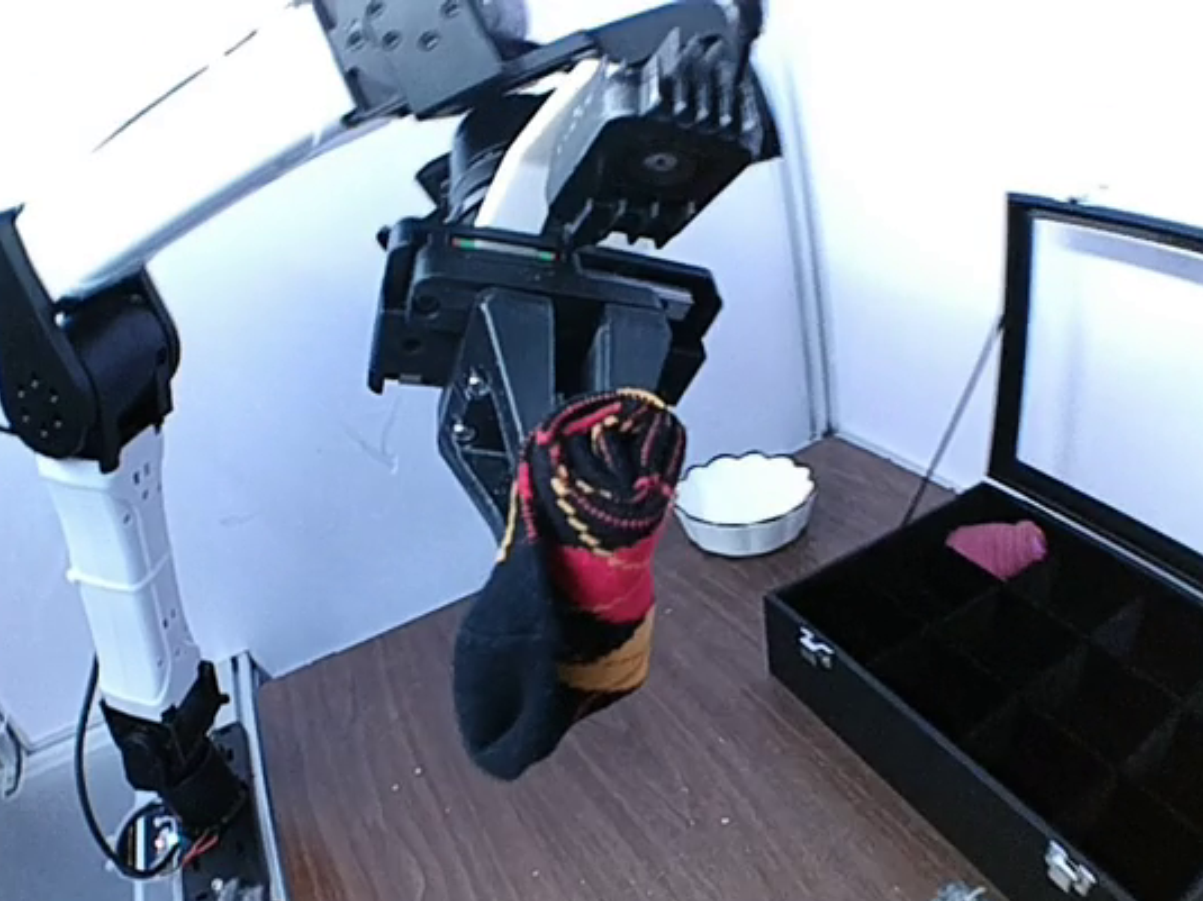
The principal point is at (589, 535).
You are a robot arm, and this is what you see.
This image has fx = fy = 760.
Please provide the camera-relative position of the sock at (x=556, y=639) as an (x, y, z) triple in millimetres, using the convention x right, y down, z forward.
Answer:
[-6, 20, 144]
